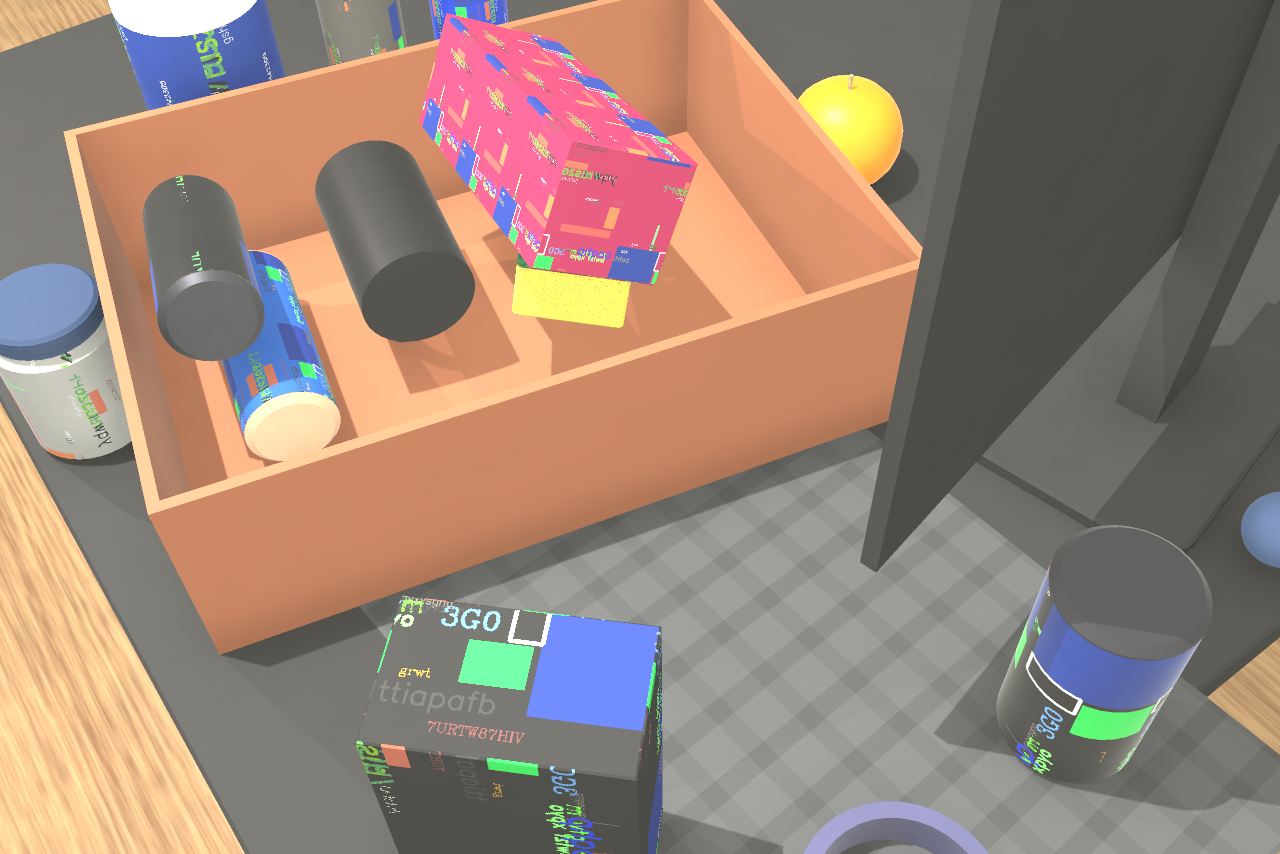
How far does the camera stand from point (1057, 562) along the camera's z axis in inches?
21.49

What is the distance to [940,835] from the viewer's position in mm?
573

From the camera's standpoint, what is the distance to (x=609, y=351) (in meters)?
0.79

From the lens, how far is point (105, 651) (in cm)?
135.7

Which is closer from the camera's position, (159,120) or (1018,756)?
(1018,756)

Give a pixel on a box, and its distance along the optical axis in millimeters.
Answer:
(516, 732), 453 millimeters

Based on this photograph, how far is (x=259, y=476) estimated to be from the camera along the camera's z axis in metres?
0.58

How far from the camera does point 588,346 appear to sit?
79.5cm

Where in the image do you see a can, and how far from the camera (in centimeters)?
(201, 270), 65.6 centimeters

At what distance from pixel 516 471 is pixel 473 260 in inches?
9.42

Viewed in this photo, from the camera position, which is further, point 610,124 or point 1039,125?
point 610,124

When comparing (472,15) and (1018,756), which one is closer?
(1018,756)

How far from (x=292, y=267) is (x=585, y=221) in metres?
0.30

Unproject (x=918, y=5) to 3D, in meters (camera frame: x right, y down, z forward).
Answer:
(0.222, -0.337, 1.037)

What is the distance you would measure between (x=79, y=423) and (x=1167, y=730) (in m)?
0.59

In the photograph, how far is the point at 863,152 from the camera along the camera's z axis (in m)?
0.84

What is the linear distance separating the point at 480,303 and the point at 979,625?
1.192 feet

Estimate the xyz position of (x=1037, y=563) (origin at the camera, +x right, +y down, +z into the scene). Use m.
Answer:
(0.211, 0.073, 0.690)

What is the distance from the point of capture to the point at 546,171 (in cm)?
62.0
